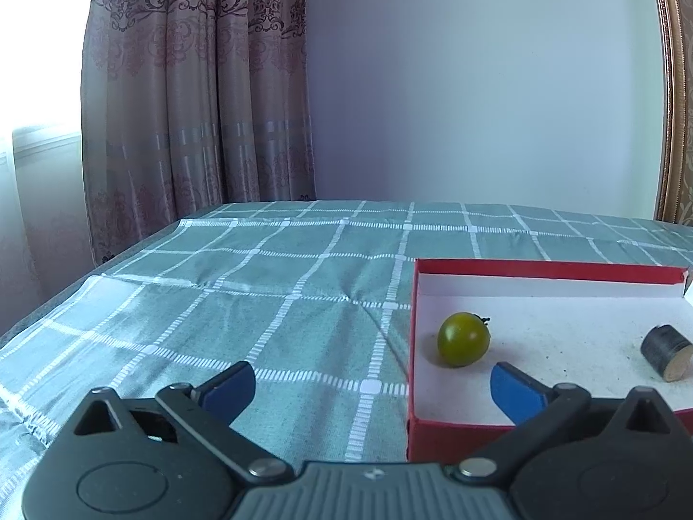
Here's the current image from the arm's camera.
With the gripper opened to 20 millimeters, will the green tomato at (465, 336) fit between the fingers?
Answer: Nope
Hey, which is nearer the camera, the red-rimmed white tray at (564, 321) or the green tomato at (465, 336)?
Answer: The green tomato
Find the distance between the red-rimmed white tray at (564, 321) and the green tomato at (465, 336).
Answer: 11.5 centimeters
